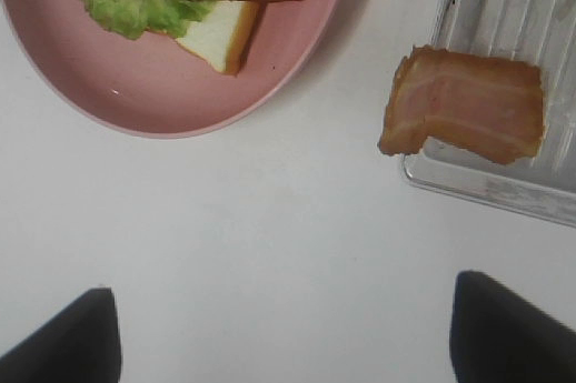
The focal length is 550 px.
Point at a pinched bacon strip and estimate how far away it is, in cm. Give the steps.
Location: (478, 103)
Edge pixels: (460, 147), (468, 55)
Apparent span = sqrt((468 - 460)^2 + (147 - 55)^2) = 92 px
True span: about 4.5 cm
Distance from the camera = focal length * true span / apparent span = 550 * 4.5 / 92 = 26.9 cm
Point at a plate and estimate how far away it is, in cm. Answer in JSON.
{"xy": [145, 87], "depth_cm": 32.7}
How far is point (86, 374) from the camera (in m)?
0.10
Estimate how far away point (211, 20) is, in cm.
29.0
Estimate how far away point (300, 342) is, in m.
0.33
